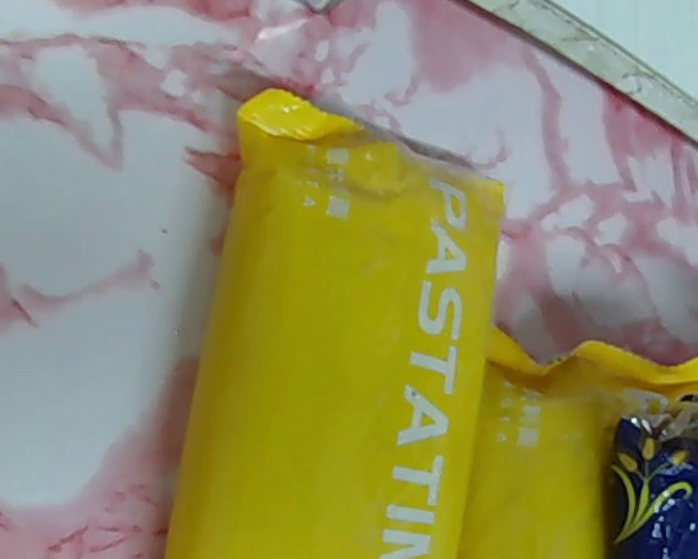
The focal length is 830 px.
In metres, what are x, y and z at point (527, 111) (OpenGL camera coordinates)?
(0.064, 0.062, -0.294)

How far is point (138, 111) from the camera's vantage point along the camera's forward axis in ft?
0.703

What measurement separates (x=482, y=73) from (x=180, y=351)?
14.9cm

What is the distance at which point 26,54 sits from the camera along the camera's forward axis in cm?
20.0

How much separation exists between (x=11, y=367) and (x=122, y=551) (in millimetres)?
52

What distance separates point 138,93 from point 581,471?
0.528 ft

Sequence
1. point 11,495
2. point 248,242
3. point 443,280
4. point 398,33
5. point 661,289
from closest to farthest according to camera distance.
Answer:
point 11,495 → point 248,242 → point 443,280 → point 398,33 → point 661,289

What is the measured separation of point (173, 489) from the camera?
0.202 meters

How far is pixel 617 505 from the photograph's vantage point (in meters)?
0.213

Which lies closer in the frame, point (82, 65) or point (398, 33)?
point (82, 65)

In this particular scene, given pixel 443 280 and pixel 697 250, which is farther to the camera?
pixel 697 250

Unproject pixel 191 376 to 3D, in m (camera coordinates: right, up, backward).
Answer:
(-0.041, -0.024, -0.211)

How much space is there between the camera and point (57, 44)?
0.672 feet

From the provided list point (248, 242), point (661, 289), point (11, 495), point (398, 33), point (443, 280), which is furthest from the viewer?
point (661, 289)

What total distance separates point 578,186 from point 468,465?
129mm

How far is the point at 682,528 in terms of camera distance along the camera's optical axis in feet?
0.677

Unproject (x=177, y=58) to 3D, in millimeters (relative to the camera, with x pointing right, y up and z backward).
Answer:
(-48, 63, -223)

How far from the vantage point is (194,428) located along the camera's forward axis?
19.2 cm

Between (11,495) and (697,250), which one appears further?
(697,250)

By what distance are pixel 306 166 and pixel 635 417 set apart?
110 millimetres

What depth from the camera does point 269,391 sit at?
0.630 feet

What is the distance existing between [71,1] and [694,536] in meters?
0.225

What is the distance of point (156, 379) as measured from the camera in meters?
0.205
